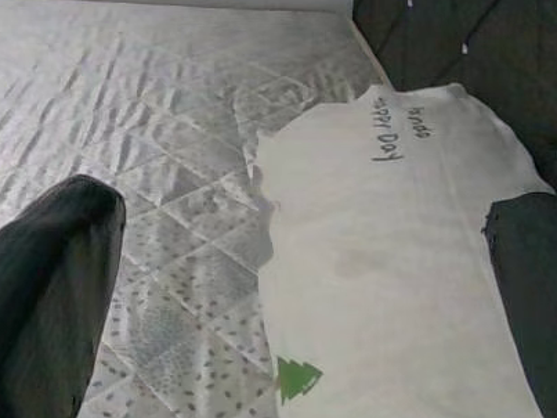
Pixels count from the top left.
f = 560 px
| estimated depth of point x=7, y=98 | 95.9 centimetres |
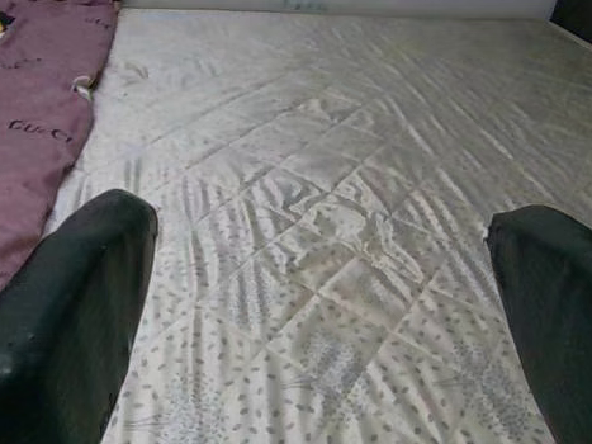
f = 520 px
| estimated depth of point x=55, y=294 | 6.3 centimetres |
